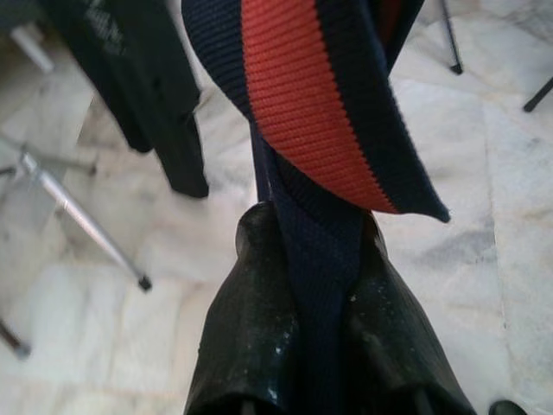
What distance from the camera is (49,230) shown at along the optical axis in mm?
932

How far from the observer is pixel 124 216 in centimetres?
92.0

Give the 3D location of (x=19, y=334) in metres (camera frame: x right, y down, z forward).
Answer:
(-0.613, 0.297, 0.816)

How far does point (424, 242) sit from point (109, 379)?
0.763m

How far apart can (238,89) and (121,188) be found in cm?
100.2

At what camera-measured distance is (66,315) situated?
81.8 cm

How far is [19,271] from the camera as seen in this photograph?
2.912ft

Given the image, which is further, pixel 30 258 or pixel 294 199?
pixel 30 258

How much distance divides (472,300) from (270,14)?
2.642 ft

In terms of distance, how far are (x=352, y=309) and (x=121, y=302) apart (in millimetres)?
870

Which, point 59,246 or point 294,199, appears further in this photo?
point 59,246

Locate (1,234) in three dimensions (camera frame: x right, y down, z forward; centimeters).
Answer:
(-76.5, 7.1, 95.0)

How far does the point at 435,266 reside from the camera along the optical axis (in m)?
0.770

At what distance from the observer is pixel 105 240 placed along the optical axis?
75.9 centimetres

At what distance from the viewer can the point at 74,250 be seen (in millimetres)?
893

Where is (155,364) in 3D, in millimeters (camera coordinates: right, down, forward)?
(-263, 335, 744)

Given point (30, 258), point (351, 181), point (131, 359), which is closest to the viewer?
point (351, 181)

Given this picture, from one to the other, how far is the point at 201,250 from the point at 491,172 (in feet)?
2.431

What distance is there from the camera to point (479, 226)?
79.8cm

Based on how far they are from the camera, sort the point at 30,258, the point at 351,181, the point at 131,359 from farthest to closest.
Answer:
the point at 30,258 > the point at 131,359 > the point at 351,181

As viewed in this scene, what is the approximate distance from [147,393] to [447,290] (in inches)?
26.31

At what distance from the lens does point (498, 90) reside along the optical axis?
0.962 metres

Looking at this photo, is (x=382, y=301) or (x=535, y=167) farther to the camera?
(x=535, y=167)
